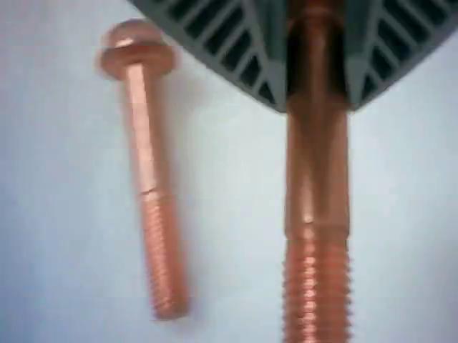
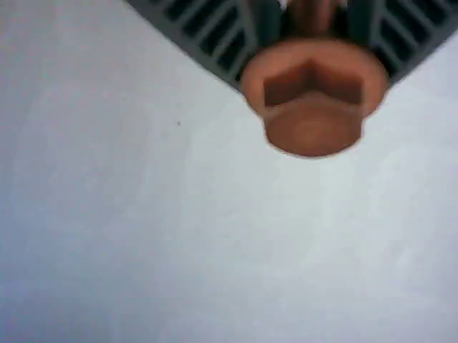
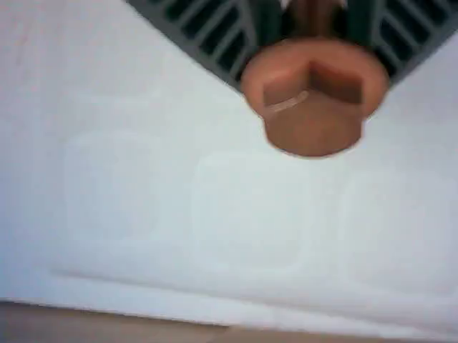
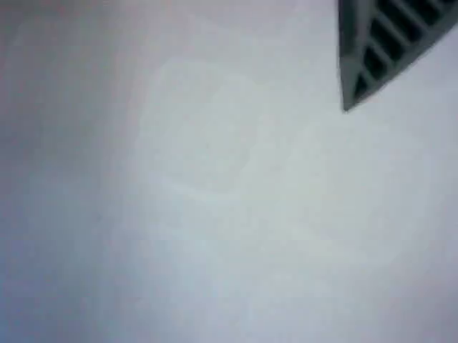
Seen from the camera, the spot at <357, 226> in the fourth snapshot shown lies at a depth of 0.301 m.
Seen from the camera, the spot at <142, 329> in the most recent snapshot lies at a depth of 0.263 m.
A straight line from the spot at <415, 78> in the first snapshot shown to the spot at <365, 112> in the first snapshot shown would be 0.027 m long.
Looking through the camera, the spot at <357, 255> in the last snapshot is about 0.301 m away.
